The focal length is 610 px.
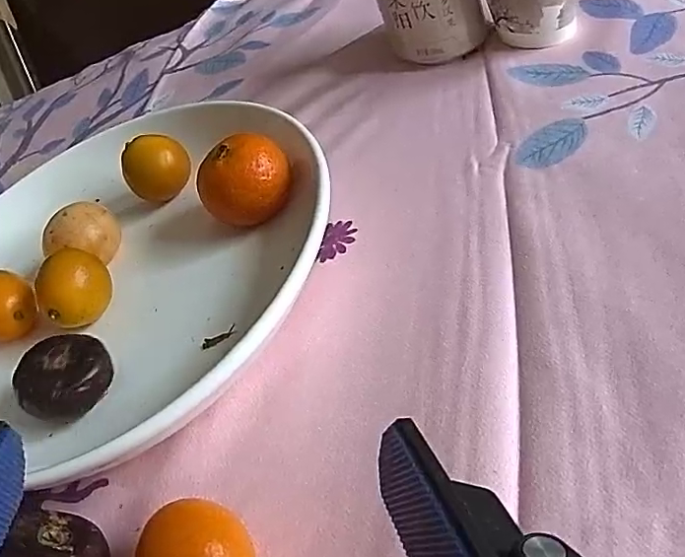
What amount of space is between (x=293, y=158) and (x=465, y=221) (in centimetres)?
8.8

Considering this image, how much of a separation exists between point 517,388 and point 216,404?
112mm

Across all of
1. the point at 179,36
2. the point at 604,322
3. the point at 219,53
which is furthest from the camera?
the point at 179,36

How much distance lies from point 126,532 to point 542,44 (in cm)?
33.0

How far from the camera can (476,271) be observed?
0.762ft

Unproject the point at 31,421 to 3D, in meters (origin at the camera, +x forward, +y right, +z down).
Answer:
(0.232, -0.132, 0.063)

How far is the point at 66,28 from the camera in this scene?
1061mm

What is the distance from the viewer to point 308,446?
0.662 feet

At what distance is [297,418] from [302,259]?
5.6cm

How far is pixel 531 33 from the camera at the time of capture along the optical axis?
0.326m

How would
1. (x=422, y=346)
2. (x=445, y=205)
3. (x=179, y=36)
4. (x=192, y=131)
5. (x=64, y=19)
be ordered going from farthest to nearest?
(x=64, y=19) → (x=179, y=36) → (x=192, y=131) → (x=445, y=205) → (x=422, y=346)

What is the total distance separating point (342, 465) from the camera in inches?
7.57

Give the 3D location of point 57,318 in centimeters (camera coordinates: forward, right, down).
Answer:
(25.1, -12.7, 1.9)

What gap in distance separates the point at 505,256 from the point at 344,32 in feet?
0.889

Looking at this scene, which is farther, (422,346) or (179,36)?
(179,36)

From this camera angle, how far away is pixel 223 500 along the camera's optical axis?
0.195 meters

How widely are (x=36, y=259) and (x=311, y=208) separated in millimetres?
186

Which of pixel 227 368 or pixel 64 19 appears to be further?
pixel 64 19

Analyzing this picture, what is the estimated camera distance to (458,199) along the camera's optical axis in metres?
0.264

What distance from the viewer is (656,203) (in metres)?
0.219

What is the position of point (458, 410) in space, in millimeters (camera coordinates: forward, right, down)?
(193, 39, 42)

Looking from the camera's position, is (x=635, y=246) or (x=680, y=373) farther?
(x=635, y=246)

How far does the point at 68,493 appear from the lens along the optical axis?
21.0 cm
